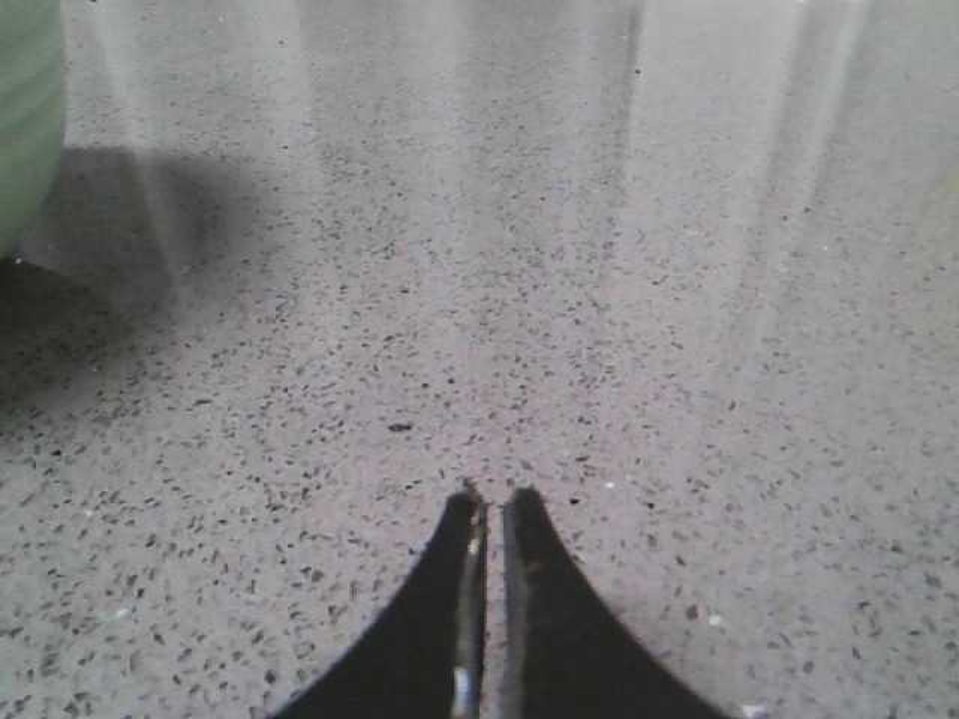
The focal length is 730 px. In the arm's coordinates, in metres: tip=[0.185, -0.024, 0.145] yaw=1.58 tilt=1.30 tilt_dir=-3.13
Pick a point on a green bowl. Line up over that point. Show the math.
Green bowl: pixel (23, 119)
Spot straight below the gripper: (494, 666)
Offset right in the picture ≈ -0.118 m
Offset up in the picture ≈ 0.116 m
Picture right, in the arm's axes = (cos(yaw), sin(yaw)) = (cos(1.58), sin(1.58)) = (-0.009, 1.000)
Picture up, in the arm's axes = (-sin(yaw), cos(yaw)) = (-1.000, -0.009)
Move = offset right * picture right + offset up * picture up = -0.118 * (-0.009, 1.000) + 0.116 * (-1.000, -0.009) = (-0.115, -0.119) m
Goal = tip + move = (0.185, -0.024) + (-0.115, -0.119) = (0.070, -0.143) m
Distance to move = sqrt((-0.115)^2 + (-0.119)^2) = 0.165 m
Lined up before the move (within 0.02 m)? 0.165 >= 0.02, so no
